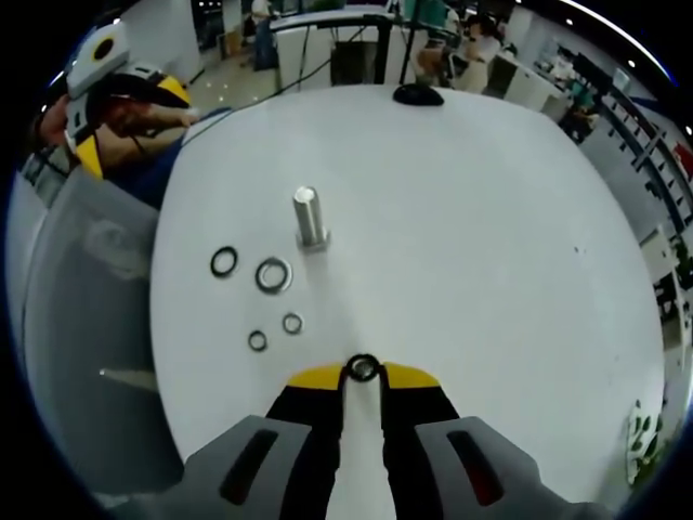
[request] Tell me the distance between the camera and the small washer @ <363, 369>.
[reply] approximately 12.4cm
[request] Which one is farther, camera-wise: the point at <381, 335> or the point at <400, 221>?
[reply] the point at <400, 221>
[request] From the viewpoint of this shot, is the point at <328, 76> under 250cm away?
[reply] yes
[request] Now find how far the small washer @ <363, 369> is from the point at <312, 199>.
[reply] approximately 11.8cm
